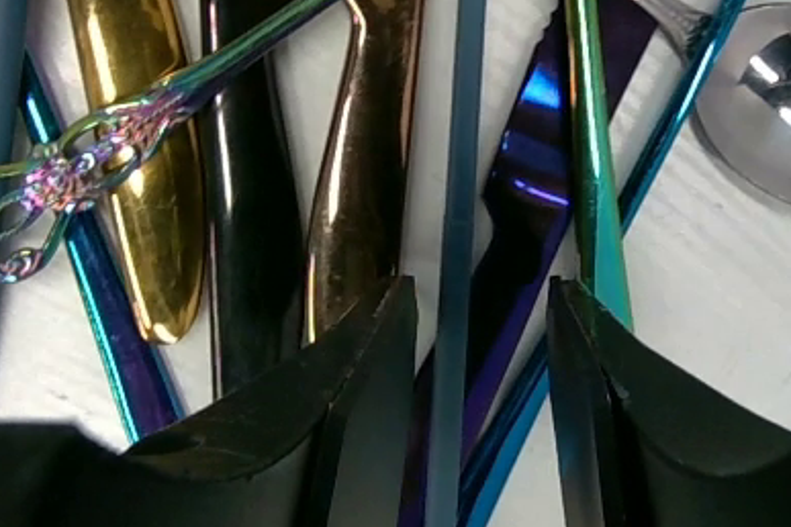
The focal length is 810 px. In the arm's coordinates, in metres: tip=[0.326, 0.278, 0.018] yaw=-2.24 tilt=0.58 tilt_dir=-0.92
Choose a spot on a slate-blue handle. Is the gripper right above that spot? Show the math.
Slate-blue handle: at (467, 105)
Going straight down, the gripper lands at: (471, 278)
Offset right in the image ~ 0.000 m
Offset up in the image ~ 0.034 m
Image right, in the arm's axes = (cos(yaw), sin(yaw)) = (cos(-2.24), sin(-2.24)) = (-0.620, -0.784)
Image up, in the arm's axes = (-sin(yaw), cos(yaw)) = (0.784, -0.620)
Move = offset right * image right + offset up * image up = 0.000 * (-0.620, -0.784) + 0.034 * (0.784, -0.620) = (0.027, -0.021) m
Goal = tip + move = (0.326, 0.278) + (0.027, -0.021) = (0.353, 0.257) m
Length of the move = sqrt(0.027**2 + (-0.021)**2) = 0.034 m
Lined up (within 0.02 m)? 0.034 >= 0.02, so no
